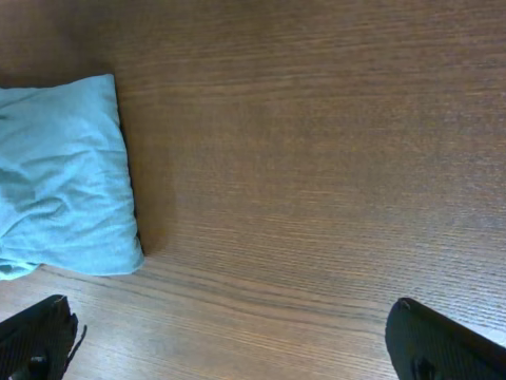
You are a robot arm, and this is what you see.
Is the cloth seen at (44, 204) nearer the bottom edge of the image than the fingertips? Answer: No.
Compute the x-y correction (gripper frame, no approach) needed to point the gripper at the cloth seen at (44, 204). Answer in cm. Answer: Left 15.8 cm / down 6.1 cm.
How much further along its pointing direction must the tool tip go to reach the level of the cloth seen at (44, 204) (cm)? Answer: 18.4 cm.
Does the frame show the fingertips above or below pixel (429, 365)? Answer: Above.
